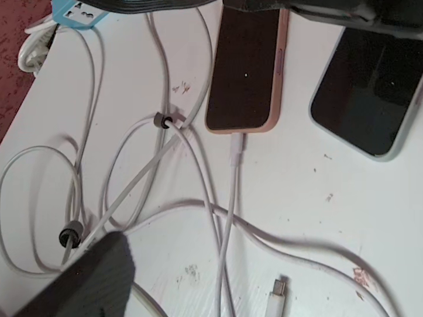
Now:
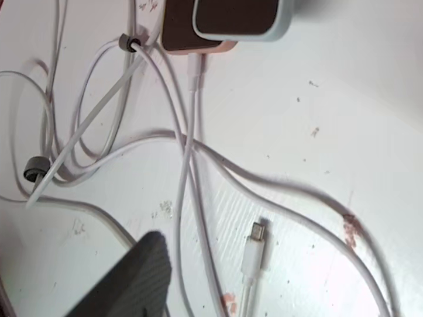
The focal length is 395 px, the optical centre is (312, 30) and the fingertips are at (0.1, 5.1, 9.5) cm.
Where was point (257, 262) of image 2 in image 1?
[278, 315]
